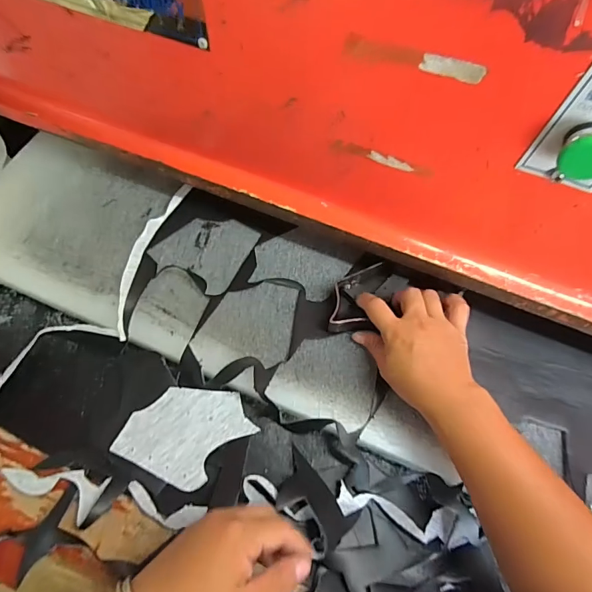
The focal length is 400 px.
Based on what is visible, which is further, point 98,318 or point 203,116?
point 98,318

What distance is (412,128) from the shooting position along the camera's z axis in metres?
0.333

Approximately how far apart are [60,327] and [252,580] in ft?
1.114

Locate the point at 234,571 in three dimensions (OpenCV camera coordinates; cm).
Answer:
(-4.2, 18.9, 27.6)

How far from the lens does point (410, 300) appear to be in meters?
0.419

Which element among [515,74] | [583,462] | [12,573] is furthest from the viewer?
[583,462]

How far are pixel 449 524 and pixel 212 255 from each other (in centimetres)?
39.1

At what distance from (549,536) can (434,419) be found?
11.4cm

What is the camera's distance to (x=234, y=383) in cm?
43.3

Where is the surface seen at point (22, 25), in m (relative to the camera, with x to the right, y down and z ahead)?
(-0.268, -0.265, 0.396)

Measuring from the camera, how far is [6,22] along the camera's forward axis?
15.70 inches

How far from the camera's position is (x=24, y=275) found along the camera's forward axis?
478mm

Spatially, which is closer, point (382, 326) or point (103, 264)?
point (382, 326)

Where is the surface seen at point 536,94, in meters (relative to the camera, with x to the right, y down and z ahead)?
(0.161, -0.135, 0.270)

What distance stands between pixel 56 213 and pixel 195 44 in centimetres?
29.7

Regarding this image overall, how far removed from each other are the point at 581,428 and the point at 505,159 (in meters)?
0.302

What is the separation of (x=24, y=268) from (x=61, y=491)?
0.841 ft

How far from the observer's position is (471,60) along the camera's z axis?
26.7 cm

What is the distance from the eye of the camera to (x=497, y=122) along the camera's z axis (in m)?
0.298

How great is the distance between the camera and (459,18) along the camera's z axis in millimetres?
249

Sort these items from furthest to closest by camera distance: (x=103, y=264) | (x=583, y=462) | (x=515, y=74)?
(x=103, y=264)
(x=583, y=462)
(x=515, y=74)

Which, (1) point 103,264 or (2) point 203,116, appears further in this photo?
(1) point 103,264

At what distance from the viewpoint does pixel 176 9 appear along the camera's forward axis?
1.040 ft
